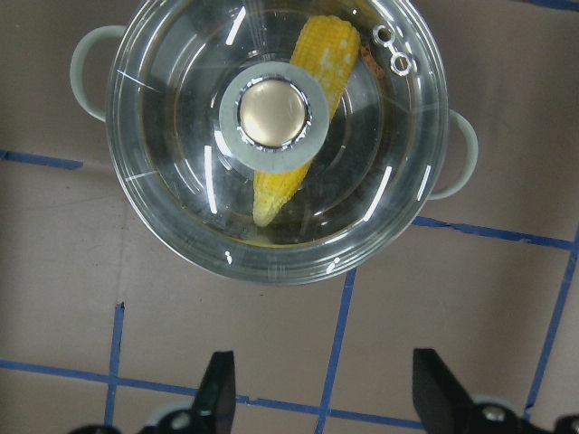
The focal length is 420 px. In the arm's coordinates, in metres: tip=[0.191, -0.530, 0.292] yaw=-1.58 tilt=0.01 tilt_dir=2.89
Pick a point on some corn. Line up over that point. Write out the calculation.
Corn: at (327, 50)
Where the gripper would land: (308, 271)
Gap right in the image ~ 0.017 m
Gap up in the image ~ 0.171 m
Image right, in the arm's axes = (cos(yaw), sin(yaw)) = (cos(-1.58), sin(-1.58)) = (-0.009, -1.000)
Image up, in the arm's axes = (-sin(yaw), cos(yaw)) = (1.000, -0.009)
Move = gap right * image right + gap up * image up = 0.017 * (-0.009, -1.000) + 0.171 * (1.000, -0.009) = (0.171, -0.019) m
Goal = tip + move = (0.191, -0.530) + (0.171, -0.019) = (0.362, -0.549) m
Length of the move = sqrt(0.171**2 + (-0.019)**2) = 0.172 m
Lined up before moving (within 0.02 m)? 0.172 >= 0.02, so no
